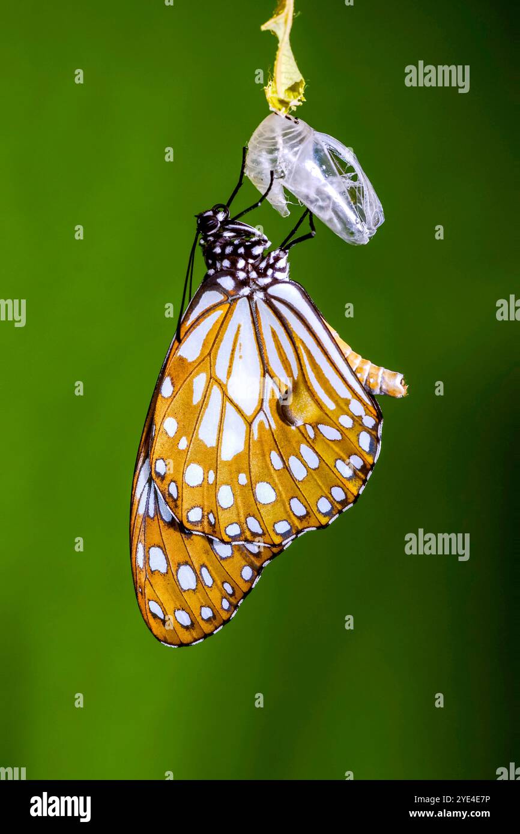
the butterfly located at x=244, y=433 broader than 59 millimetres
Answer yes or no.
no
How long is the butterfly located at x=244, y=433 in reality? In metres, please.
0.057 metres
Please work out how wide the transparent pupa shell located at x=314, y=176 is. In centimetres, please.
1.0 centimetres
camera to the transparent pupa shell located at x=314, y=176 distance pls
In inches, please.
4.6 inches
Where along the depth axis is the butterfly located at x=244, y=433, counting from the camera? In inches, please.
5.6 inches
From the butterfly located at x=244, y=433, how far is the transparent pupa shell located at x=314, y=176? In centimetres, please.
3.7 centimetres
